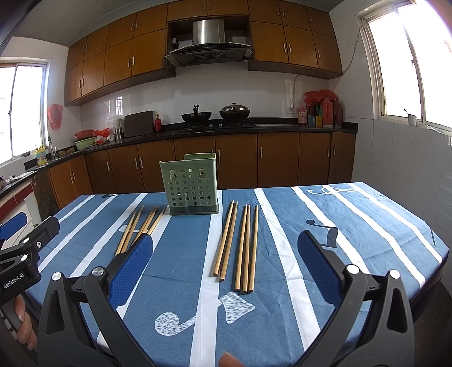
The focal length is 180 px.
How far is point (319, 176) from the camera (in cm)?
164.7
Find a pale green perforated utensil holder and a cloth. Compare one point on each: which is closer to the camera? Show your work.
Pale green perforated utensil holder: at (190, 179), depth ≈ 40.3 cm
Cloth: at (184, 318), depth ≈ 17.5 cm
Comparison: 17.5 < 40.3
Closer to the camera: cloth
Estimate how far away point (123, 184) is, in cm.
163.1
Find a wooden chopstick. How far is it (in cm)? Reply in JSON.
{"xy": [234, 211], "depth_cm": 43.9}
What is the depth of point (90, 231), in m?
0.345
